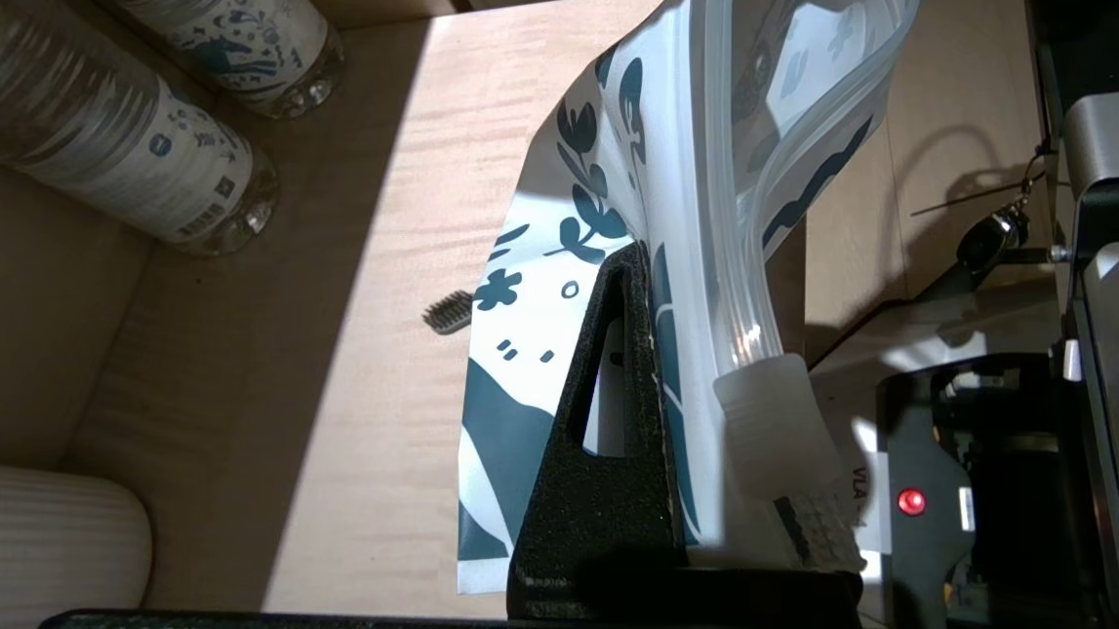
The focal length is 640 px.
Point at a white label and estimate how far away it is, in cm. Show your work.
Position in the image: (171, 188)
Edge pixels: (112, 214), (191, 104)
Apparent span = √((191 − 112)² + (214 − 104)²) = 135 px
Real span ≈ 6.3 cm
Depth = focal length × real span ÷ apparent span = 640 × 6.3 ÷ 135 = 29.9 cm
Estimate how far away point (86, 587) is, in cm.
25.8
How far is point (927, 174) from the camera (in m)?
1.062
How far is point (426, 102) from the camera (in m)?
0.353
